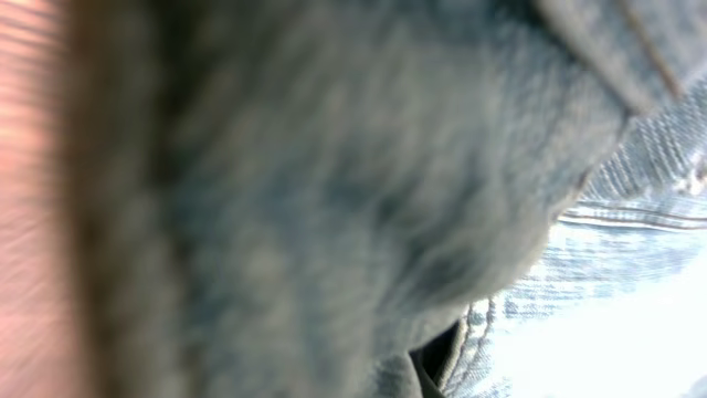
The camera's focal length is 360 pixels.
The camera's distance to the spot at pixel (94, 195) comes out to 8 cm.
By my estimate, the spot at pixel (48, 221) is 7 cm from the camera.
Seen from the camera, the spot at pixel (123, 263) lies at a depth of 8 cm.
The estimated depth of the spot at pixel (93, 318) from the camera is 8 cm.
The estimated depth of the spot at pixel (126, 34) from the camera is 7 cm.
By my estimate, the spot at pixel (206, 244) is 9 cm from the camera.
